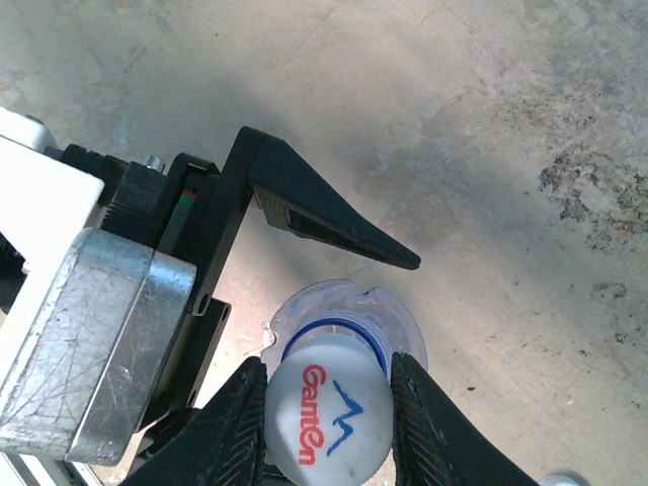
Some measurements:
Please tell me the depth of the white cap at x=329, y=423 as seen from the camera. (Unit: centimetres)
Approximately 8.8 cm
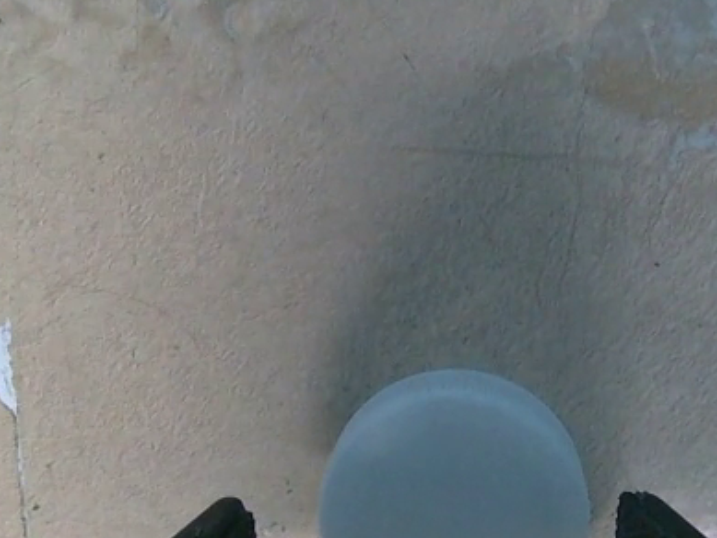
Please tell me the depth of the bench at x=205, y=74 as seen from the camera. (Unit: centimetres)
Approximately 11.5 cm
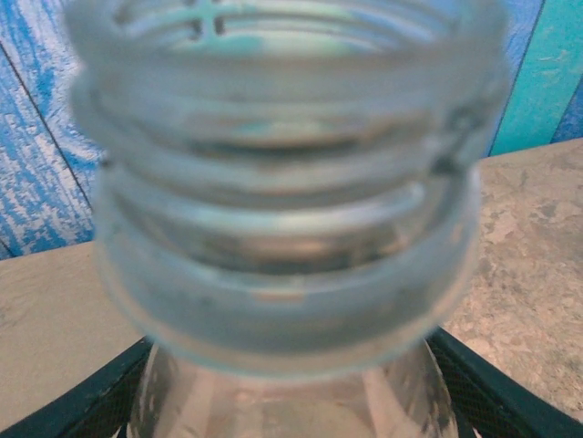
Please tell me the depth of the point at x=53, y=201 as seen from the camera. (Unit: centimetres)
Approximately 34.7 cm
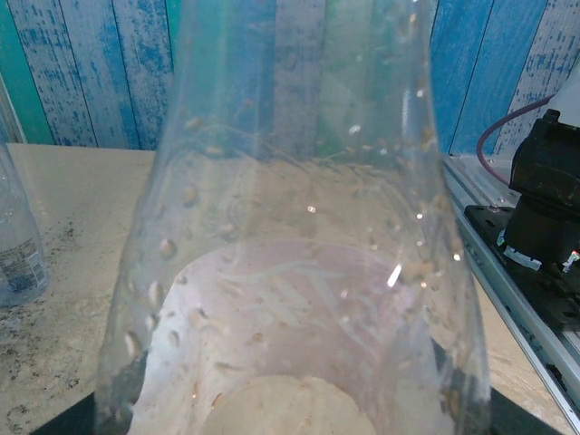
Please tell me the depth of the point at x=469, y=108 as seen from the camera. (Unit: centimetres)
Approximately 59.7 cm
